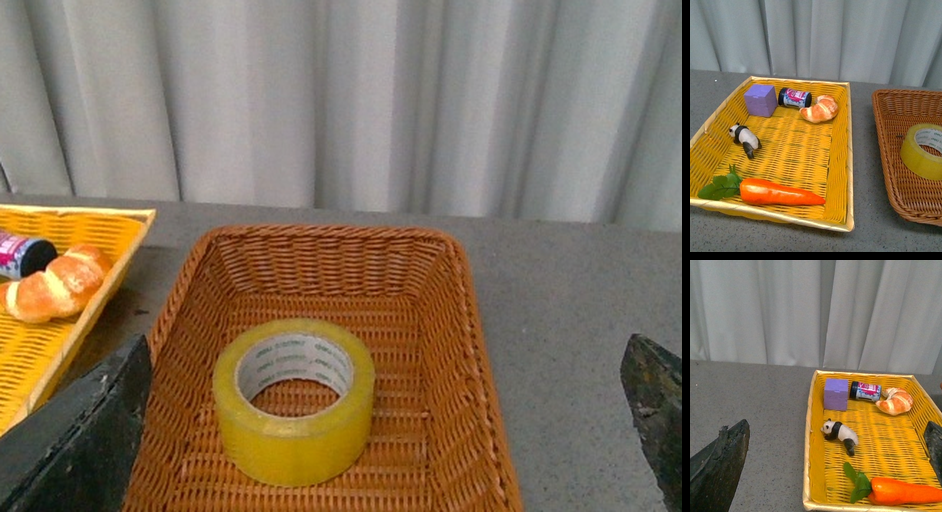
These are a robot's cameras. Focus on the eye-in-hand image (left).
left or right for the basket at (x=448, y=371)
right

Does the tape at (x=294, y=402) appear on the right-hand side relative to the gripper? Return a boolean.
false

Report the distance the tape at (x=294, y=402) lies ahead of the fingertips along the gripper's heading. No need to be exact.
9 in

